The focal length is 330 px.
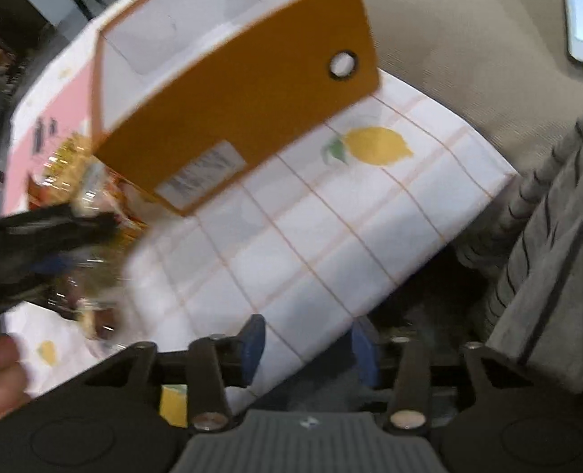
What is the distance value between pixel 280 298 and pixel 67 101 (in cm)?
61.3

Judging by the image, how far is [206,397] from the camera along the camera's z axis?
0.06m

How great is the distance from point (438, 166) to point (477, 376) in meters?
0.19

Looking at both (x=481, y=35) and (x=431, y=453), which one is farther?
(x=481, y=35)

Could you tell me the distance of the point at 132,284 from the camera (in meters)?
0.27

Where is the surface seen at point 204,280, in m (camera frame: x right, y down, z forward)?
(-0.067, 0.034, 0.255)

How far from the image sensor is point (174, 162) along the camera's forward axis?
0.771 ft

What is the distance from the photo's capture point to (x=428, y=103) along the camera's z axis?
247 mm

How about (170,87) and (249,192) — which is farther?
(249,192)

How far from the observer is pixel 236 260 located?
0.828 feet

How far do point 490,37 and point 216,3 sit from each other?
334mm

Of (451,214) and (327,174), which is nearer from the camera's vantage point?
(451,214)

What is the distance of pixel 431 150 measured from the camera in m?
0.23

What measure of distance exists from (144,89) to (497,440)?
1.534 ft

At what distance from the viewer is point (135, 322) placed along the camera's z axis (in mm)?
262

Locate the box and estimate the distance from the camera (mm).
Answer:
(243, 88), 213 mm

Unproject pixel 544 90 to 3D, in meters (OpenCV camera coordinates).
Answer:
(0.208, -0.125, 0.203)

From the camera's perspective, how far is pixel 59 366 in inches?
10.92
